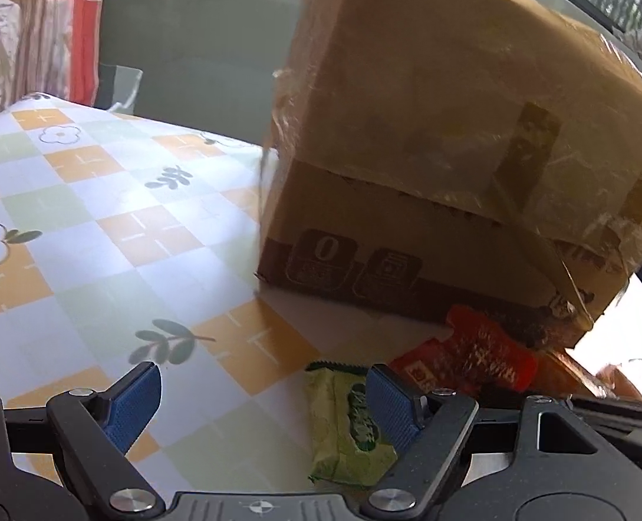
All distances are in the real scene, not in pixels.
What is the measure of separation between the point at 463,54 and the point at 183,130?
1.051 ft

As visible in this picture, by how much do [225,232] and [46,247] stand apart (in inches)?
4.99

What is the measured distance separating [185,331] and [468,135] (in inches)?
7.29

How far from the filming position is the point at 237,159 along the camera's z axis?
0.41 m

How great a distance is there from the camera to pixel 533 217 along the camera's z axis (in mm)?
247

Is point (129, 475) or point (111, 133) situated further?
point (111, 133)

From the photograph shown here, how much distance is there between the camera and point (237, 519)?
55mm

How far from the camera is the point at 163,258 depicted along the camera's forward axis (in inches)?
10.63

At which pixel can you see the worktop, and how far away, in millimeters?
(36, 234), 243 millimeters

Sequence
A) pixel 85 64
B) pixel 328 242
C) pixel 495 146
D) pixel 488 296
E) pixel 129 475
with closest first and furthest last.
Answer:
pixel 129 475, pixel 495 146, pixel 328 242, pixel 488 296, pixel 85 64

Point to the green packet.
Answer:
[345, 428]

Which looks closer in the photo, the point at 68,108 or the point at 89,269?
the point at 89,269

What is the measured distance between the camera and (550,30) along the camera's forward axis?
18.1 centimetres

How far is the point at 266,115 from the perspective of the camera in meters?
1.40

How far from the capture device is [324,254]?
0.869 ft

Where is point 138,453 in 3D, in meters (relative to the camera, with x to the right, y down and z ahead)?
(-0.078, 0.085, 0.169)

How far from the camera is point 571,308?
0.31m

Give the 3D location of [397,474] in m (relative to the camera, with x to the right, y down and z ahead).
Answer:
(0.014, 0.036, 0.069)

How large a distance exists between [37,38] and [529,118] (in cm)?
53.9
